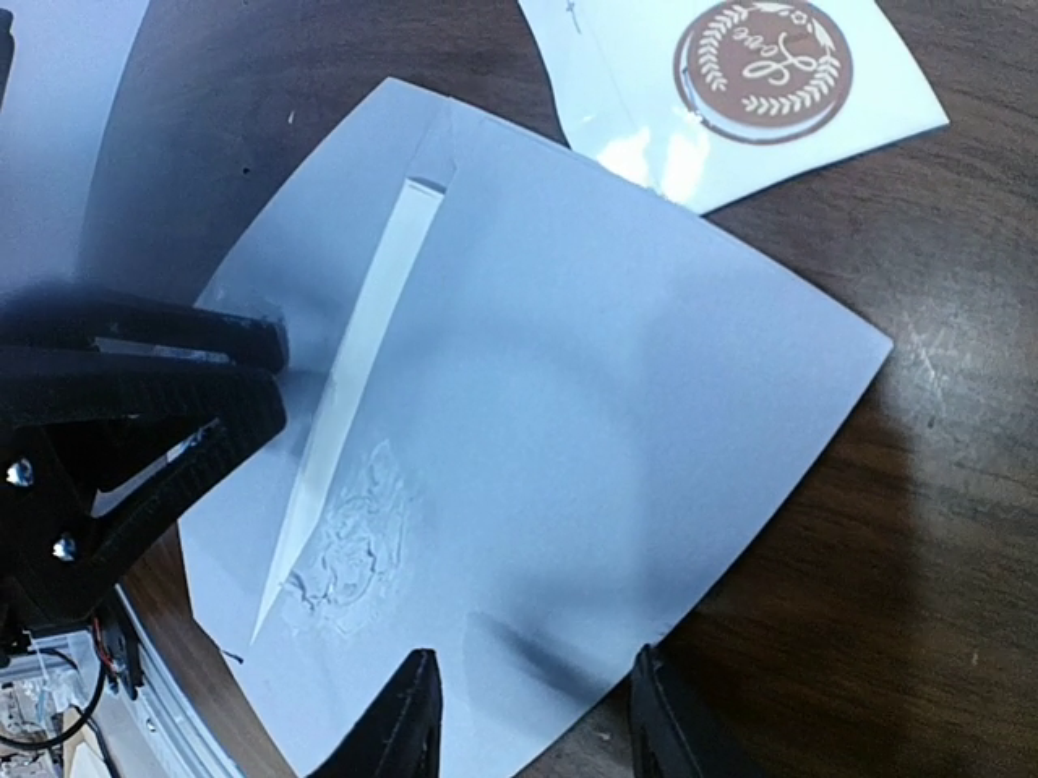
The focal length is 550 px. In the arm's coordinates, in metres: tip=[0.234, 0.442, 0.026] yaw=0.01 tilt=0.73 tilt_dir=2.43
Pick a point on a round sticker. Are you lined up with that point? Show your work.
Round sticker: at (763, 68)
Going straight down, the gripper lands at: (566, 658)
Offset right in the image ≈ 0.044 m
Offset up in the image ≈ 0.109 m
Image right, in the arm's axes = (cos(yaw), sin(yaw)) = (cos(0.01), sin(0.01)) = (1.000, 0.010)
Image up, in the arm's axes = (-sin(yaw), cos(yaw)) = (-0.010, 1.000)
Move = offset right × image right + offset up × image up = 0.044 × (1.000, 0.010) + 0.109 × (-0.010, 1.000) = (0.043, 0.109) m
Goal = tip + move = (0.234, 0.442) + (0.043, 0.109) = (0.277, 0.551) m
Distance to move = √(0.043² + 0.109²) = 0.117 m
Lined up (within 0.02 m)? 0.117 ≥ 0.02, so no
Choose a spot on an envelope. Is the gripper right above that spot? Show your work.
Envelope: at (560, 393)
Going straight down, the gripper lands at: (566, 658)
Offset right in the image ≈ 0.000 m
Offset up in the image ≈ 0.053 m
Image right, in the arm's axes = (cos(yaw), sin(yaw)) = (cos(0.01), sin(0.01)) = (1.000, 0.010)
Image up, in the arm's axes = (-sin(yaw), cos(yaw)) = (-0.010, 1.000)
Move = offset right × image right + offset up × image up = 0.000 × (1.000, 0.010) + 0.053 × (-0.010, 1.000) = (-0.001, 0.053) m
Goal = tip + move = (0.234, 0.442) + (-0.001, 0.053) = (0.233, 0.495) m
Distance to move = √((-0.001)² + 0.053²) = 0.053 m
Lined up (within 0.02 m)? 0.053 ≥ 0.02, so no
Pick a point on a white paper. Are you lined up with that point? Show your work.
White paper: at (610, 55)
Going straight down, the gripper lands at: (566, 658)
Offset right in the image ≈ 0.015 m
Offset up in the image ≈ 0.120 m
Image right, in the arm's axes = (cos(yaw), sin(yaw)) = (cos(0.01), sin(0.01)) = (1.000, 0.010)
Image up, in the arm's axes = (-sin(yaw), cos(yaw)) = (-0.010, 1.000)
Move = offset right × image right + offset up × image up = 0.015 × (1.000, 0.010) + 0.120 × (-0.010, 1.000) = (0.014, 0.120) m
Goal = tip + move = (0.234, 0.442) + (0.014, 0.120) = (0.248, 0.562) m
Distance to move = √(0.014² + 0.120²) = 0.121 m
Lined up (within 0.02 m)? 0.121 ≥ 0.02, so no
